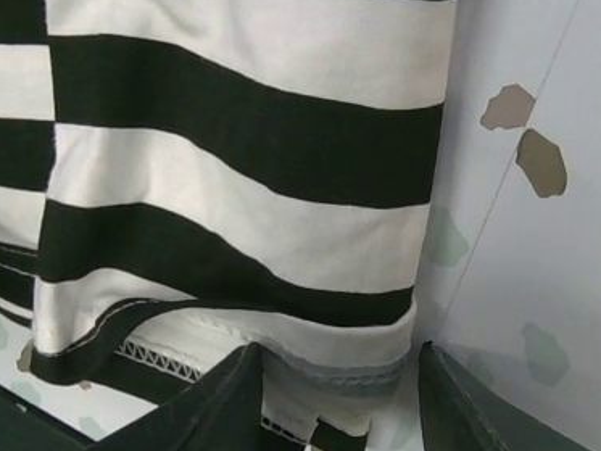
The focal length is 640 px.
Input: Distance from camera: which is greater, the surface at x=580, y=281 or the surface at x=144, y=86?
Output: the surface at x=144, y=86
Input: Next, the distance between the surface at x=580, y=281 and the surface at x=500, y=203.
Output: approx. 0.023 m
Input: In the actual world, the surface at x=144, y=124 is how far from the surface at x=144, y=86?
Output: approx. 0.009 m
Input: What's the distance from my viewpoint to the surface at x=226, y=438?
Output: approx. 0.100 m
Input: Determine whether the surface at x=107, y=318 or the surface at x=500, y=203 is closer to the camera.
Output: the surface at x=500, y=203
Input: The surface at x=226, y=438 from the surface at x=16, y=313, distance?
Output: approx. 0.132 m
Input: does the camera sit more than 0.2 m from the surface at x=144, y=124
Output: no
